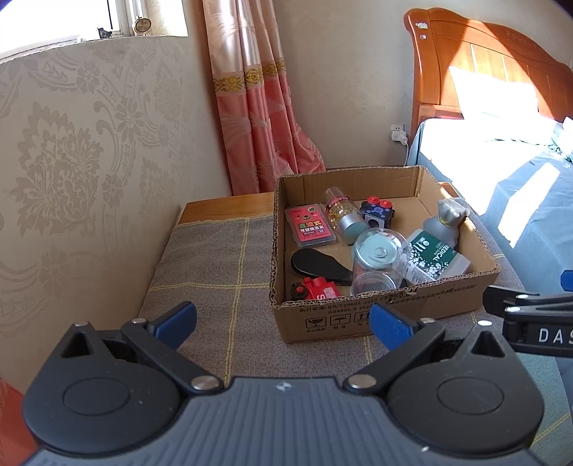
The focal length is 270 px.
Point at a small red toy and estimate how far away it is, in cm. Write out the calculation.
Pixel: (317, 288)
Endpoints: (290, 289), (336, 287)
Size in the image = sqrt((336 - 290)^2 + (289 - 287)^2) = 46 px
Actual size ≈ 5.0 cm
Depth = focal length * actual size / size in the image = 270 * 5.0 / 46 = 29.3 cm
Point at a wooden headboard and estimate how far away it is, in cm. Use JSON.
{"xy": [444, 38], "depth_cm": 88.4}
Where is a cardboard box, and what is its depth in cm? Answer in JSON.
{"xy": [412, 190], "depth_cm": 43.8}
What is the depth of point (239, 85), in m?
0.724
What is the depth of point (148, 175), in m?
0.404
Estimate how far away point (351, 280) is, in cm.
31.2
